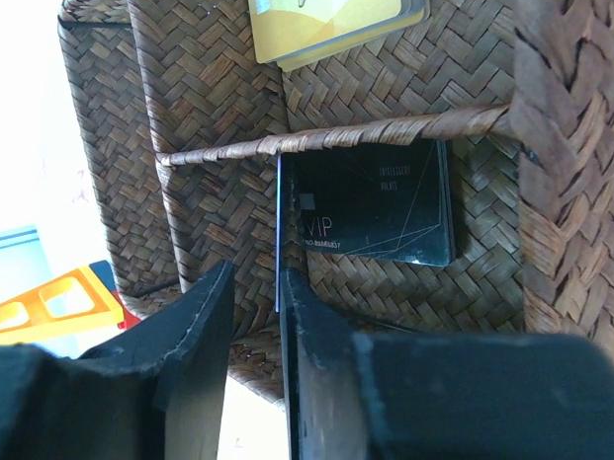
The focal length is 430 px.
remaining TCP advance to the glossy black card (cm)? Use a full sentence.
To be level with the glossy black card, the gripper must still advance 4 centimetres.

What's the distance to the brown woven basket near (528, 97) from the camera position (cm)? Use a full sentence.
The picture puts the brown woven basket near (528, 97) at a depth of 7 centimetres.

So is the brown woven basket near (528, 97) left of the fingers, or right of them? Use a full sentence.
With respect to the fingers, the brown woven basket near (528, 97) is located on the right.

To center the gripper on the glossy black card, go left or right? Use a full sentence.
Relative to the gripper, the glossy black card is on the right.

